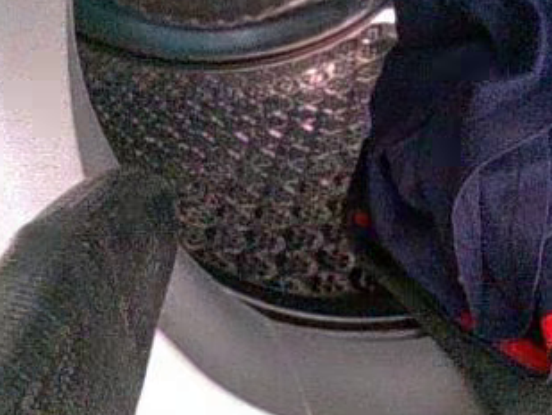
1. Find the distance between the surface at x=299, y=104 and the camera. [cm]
57.4 centimetres
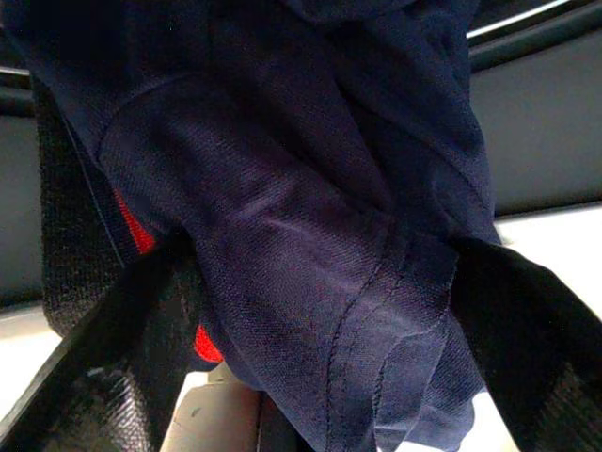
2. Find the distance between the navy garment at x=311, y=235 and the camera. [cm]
8.3 centimetres
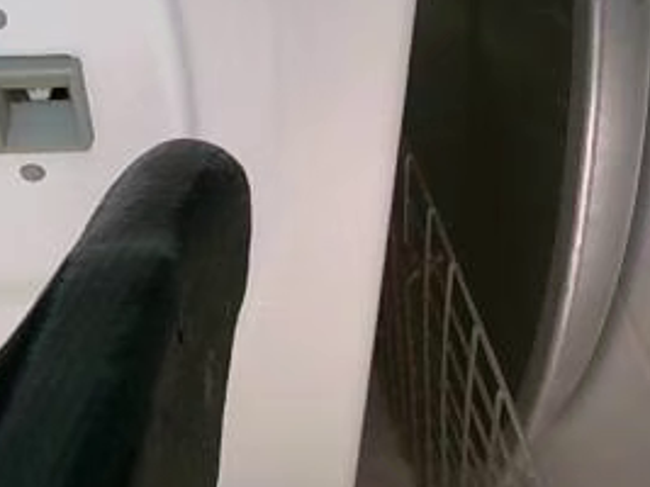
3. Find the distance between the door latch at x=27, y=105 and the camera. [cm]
22.0 centimetres
